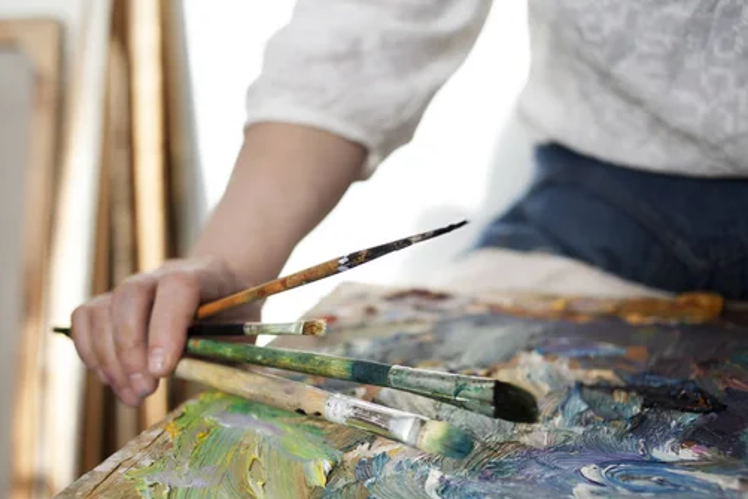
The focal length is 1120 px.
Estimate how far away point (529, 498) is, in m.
0.620
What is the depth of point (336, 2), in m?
1.020
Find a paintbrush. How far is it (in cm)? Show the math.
Location: (383, 377)
Endpoints: (187, 341), (535, 404)
Size in pixels = √((535 − 187)² + (404 − 341)²) = 354 px
Real size ≈ 21.0 cm
Depth = focal length × real size ÷ size in pixels = 1120 × 21.0 ÷ 354 = 66.4 cm
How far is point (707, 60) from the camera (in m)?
0.911
